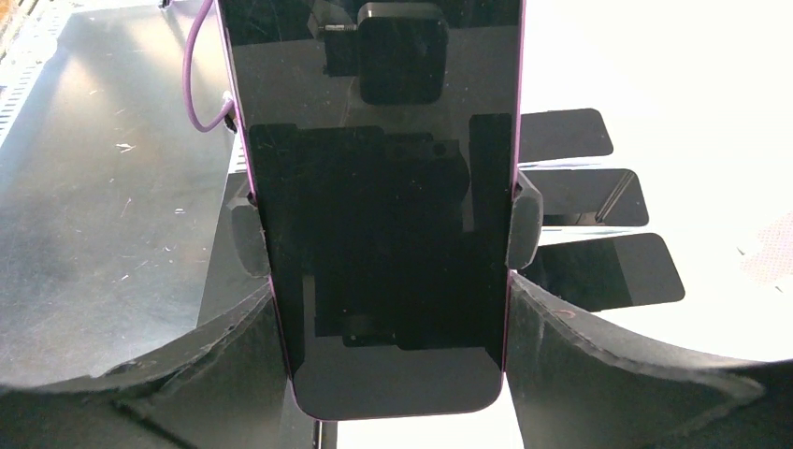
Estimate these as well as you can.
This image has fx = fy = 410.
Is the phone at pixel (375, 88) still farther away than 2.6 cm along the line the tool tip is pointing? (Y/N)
N.
